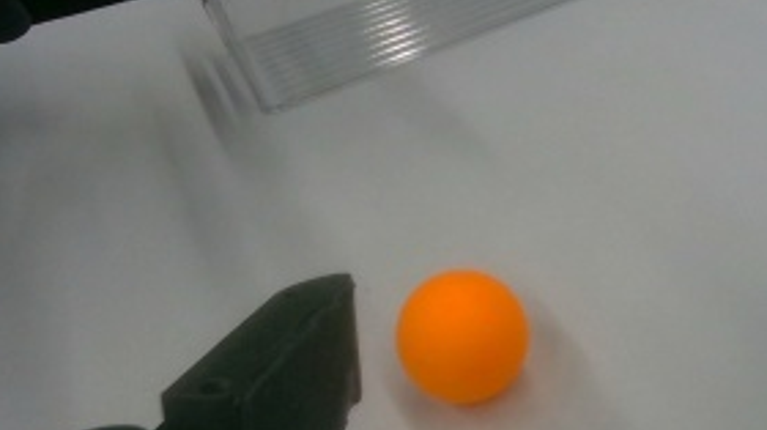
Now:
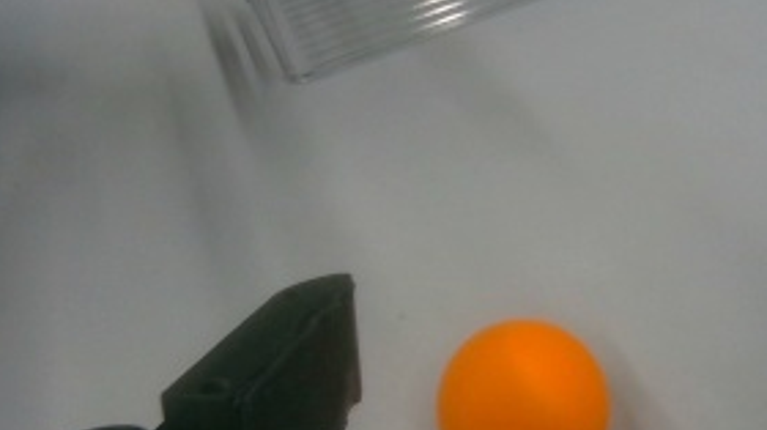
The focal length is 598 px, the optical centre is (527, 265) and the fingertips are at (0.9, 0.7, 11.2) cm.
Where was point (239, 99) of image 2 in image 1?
[220, 129]
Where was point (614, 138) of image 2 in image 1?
[544, 145]
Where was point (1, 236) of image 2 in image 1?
[15, 251]
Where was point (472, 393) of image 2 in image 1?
[425, 330]
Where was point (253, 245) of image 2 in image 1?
[242, 248]
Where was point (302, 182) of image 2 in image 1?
[280, 194]
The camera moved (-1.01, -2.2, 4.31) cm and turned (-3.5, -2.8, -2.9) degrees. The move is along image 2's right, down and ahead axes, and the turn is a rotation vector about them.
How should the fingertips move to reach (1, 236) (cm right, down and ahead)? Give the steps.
Same point in image 1: (15, 251)
Lens distortion: small
With the camera's turn undone = (15, 251) rotated by (3.5, 2.8, 2.9) degrees = (64, 191)
Parallax in x = 64 - 1 = 63 px
Pixels from centre = 64 - 527 = -463 px
Depth = (focal length * move right - pixels from centre * move ahead) / parallax = (598 * (-1.01) - (-463) * 4.31) / 63 = (-603.98 - (-1995.53)) / 63 = 1391.55 / 63 = 22.1 cm
Right of the camera ~ -19.7 cm
Down from the camera ~ -1.1 cm
Offset = (right, down, depth) - fingertips = (-19.7, -1.1, 22.1) - (0.9, 0.7, 11.2) = (-20.6, -1.8, 10.9) cm
Between the fingers? no
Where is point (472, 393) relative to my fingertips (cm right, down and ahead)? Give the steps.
Same point in image 1: (425, 330)
Lens distortion: small
With the camera's turn undone = (425, 330) rotated by (3.5, 2.8, 2.9) degrees = (453, 288)
Parallax in y = 288 - 393 = -105 px
Pixels from centre = 288 - 265 = 23 px
Depth = (focal length * move down - pixels from centre * move ahead) / parallax = (598 * (-2.2) - 23 * 4.31) / (-105) = (-1315.6 - 99.13) / (-105) = -1414.73 / (-105) = 13.5 cm
Right of the camera = (x - centre x) * depth / focal length = (472 - 527) * 13.5 / 598 = -1.2 cm
Down from the camera = (y - centre y) * depth / focal length = (393 - 265) * 13.5 / 598 = 2.9 cm
Offset = (right, down, depth) - fingertips = (-1.2, 2.9, 13.5) - (0.9, 0.7, 11.2) = (-2.1, 2.2, 2.3) cm
Between the fingers? no
